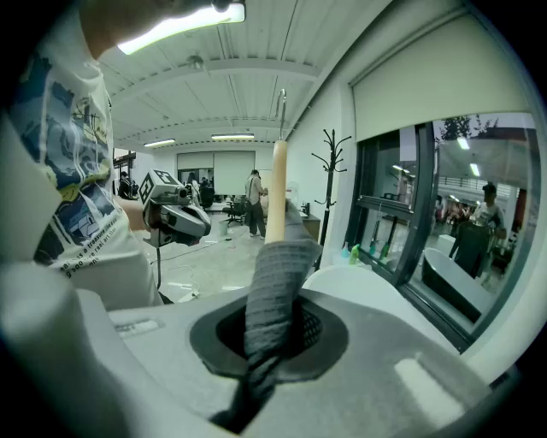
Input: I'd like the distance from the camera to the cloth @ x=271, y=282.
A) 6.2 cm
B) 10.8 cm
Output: A
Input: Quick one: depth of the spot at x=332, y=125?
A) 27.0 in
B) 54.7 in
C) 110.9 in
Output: B
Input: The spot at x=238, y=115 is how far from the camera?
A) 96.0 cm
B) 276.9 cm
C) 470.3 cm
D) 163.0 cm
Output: B
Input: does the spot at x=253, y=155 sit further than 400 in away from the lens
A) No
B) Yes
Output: A
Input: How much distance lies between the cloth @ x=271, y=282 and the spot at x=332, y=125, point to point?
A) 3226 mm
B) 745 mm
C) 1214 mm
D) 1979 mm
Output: D
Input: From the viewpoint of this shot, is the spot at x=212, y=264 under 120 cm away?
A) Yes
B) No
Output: B
